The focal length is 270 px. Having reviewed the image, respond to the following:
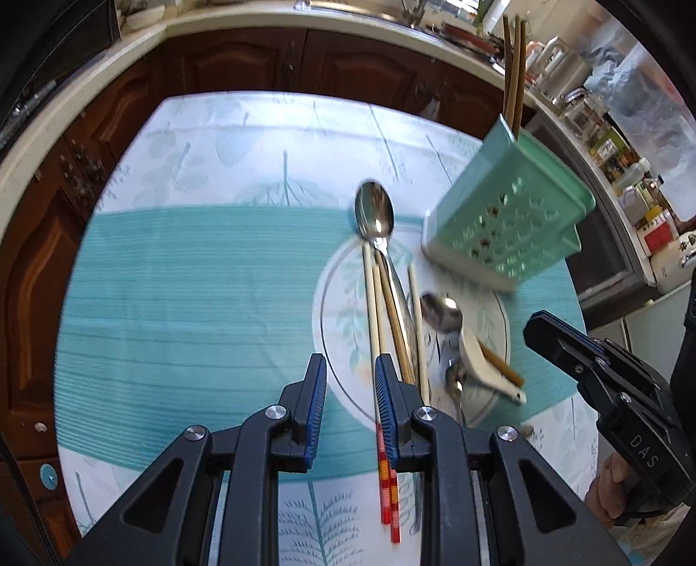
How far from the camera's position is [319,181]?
0.932 feet

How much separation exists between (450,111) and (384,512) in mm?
949

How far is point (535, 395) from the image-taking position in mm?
255

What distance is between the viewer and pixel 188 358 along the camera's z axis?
191mm

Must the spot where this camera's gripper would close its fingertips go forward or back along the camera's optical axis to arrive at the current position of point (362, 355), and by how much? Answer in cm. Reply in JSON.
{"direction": "forward", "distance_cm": 9.8}

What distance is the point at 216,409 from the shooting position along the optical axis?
0.183 metres

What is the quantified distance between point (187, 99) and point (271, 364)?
0.439 metres

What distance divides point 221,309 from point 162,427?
0.117 m

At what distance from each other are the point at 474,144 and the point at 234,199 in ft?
1.415

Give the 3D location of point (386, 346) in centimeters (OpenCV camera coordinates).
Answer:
(3.4, 4.3, 22.7)

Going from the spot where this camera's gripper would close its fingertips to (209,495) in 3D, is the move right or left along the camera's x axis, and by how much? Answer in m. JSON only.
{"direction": "left", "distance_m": 0.040}

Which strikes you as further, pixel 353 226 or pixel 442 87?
pixel 442 87

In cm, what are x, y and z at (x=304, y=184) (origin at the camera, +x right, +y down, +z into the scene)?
(-4.7, -12.3, 27.8)

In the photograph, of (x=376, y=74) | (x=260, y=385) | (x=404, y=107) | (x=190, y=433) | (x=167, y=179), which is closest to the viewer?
(x=190, y=433)

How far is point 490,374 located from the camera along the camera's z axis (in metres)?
0.221

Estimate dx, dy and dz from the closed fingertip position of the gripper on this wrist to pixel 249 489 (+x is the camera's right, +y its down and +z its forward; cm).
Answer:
(-2.4, 1.3, -8.0)

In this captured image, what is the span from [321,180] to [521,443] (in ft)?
0.978

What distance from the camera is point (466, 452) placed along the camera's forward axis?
6.2cm

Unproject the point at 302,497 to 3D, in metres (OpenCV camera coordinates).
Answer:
(-0.036, 0.164, 0.173)

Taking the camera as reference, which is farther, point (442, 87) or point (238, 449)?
point (442, 87)

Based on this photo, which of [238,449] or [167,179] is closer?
[238,449]

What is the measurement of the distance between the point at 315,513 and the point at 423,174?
1.329 ft

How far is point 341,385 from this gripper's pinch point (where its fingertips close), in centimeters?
9.4

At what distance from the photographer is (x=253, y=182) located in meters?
0.264

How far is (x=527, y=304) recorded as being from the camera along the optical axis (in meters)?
0.296

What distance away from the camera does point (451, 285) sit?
27.3 centimetres

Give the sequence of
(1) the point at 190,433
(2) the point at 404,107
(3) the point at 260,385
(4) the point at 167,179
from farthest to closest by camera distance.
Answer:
(2) the point at 404,107
(4) the point at 167,179
(3) the point at 260,385
(1) the point at 190,433
